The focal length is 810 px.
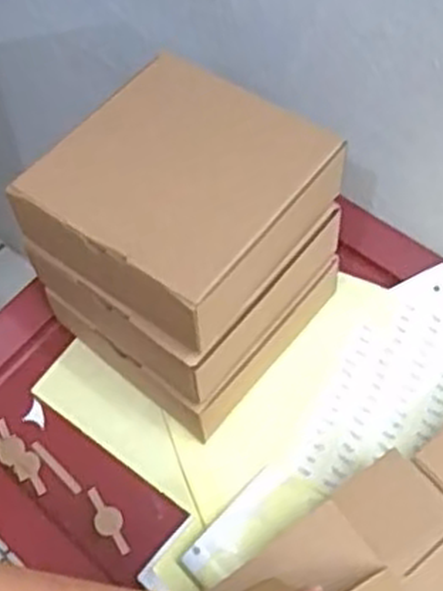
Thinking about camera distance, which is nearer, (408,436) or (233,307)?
(233,307)

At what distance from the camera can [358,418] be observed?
1.972ft

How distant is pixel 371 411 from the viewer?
60.4 cm

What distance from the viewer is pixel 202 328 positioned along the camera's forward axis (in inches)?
18.99

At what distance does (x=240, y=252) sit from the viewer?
1.542ft

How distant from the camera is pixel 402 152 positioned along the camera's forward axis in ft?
1.988

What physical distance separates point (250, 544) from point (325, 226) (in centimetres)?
21.7

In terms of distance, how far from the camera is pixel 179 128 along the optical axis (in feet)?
1.699

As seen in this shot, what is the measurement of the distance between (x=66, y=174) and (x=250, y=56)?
205 mm

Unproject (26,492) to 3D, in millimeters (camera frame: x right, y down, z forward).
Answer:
(-143, 142, 603)

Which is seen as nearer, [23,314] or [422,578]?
[422,578]

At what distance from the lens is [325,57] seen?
577 millimetres

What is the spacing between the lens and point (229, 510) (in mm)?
572

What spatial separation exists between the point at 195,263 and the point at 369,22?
0.671ft

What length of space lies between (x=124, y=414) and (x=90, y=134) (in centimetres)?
21.3

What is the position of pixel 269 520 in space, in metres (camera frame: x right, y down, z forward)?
(0.031, 0.150, 0.569)

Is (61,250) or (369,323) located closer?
(61,250)

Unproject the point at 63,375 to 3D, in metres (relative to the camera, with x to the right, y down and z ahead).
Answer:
(-0.124, 0.062, 0.634)

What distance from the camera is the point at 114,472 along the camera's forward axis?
23.70 inches

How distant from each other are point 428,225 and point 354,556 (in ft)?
0.836

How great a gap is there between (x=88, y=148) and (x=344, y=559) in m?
0.308
